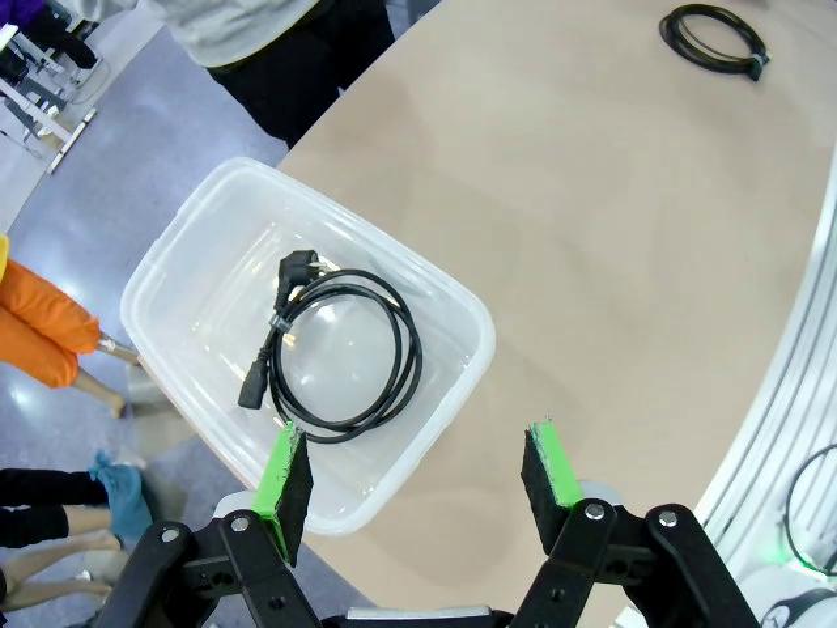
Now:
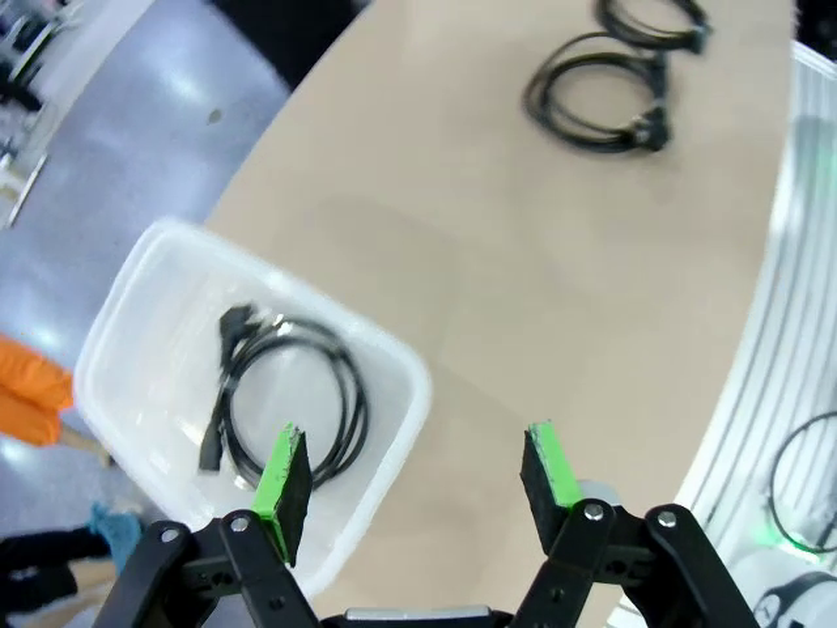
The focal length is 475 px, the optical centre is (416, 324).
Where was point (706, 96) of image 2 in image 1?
[763, 120]
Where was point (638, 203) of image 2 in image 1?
[694, 207]
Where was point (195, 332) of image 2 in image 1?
[250, 275]
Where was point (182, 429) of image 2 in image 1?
[227, 363]
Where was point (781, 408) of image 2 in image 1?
[803, 430]
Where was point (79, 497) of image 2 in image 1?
[83, 444]
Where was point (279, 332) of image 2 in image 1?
[340, 280]
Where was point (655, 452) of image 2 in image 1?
[691, 441]
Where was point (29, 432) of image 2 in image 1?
[46, 371]
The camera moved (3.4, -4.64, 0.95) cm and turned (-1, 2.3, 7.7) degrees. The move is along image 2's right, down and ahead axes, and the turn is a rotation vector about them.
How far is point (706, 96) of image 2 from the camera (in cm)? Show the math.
Same point in image 1: (763, 120)
Lens distortion: too large to triangulate
Estimated depth ~ 44.2 cm
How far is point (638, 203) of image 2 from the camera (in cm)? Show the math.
Same point in image 1: (694, 207)
Lens distortion: too large to triangulate
Estimated depth ~ 43.1 cm
